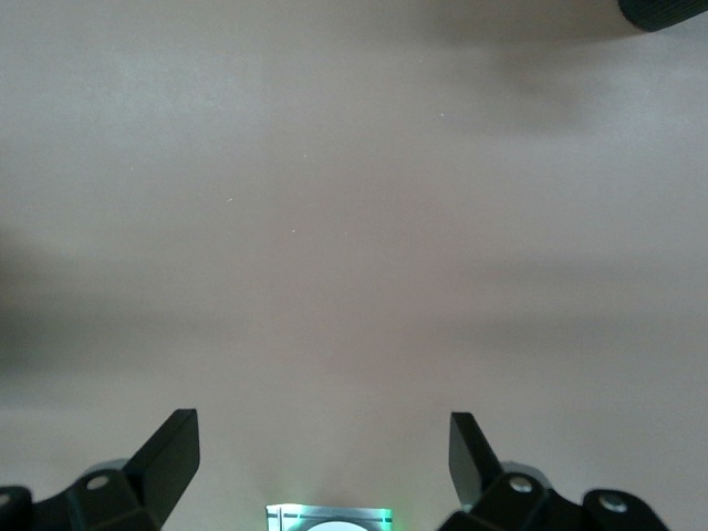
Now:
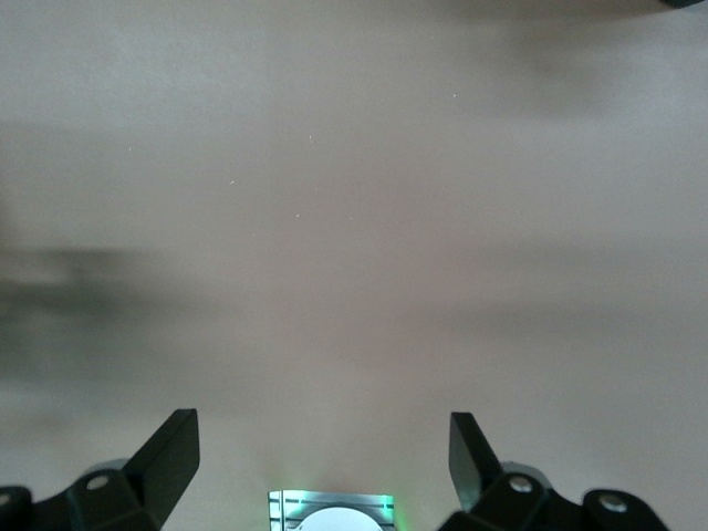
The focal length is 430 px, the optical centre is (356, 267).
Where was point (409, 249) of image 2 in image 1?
[402, 262]
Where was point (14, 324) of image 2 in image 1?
[17, 340]
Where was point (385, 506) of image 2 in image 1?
[384, 519]
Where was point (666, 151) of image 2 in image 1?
[647, 164]
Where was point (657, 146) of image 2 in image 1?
[638, 160]
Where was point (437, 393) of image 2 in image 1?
[433, 404]
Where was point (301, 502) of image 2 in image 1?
[299, 517]
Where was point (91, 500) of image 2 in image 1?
on the gripper
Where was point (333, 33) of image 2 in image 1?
[326, 58]
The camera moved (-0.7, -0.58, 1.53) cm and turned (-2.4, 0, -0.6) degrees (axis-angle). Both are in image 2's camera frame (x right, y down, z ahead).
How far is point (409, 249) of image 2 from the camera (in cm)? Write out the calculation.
Same point in image 1: (402, 262)
Lens distortion: small
Without the rotation = (402, 262) rotated by (2.4, 0, 0.6) degrees = (402, 244)
Shift in x = 402 - 409 = -7 px, too small to triangulate
Estimated depth: about 54.7 cm
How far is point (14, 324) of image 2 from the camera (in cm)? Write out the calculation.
Same point in image 1: (17, 340)
Lens distortion: small
Without the rotation = (17, 340) rotated by (2.4, 0, 0.6) degrees = (18, 318)
Shift in y = 318 - 324 = -6 px, too small to triangulate
Estimated depth: about 60.0 cm
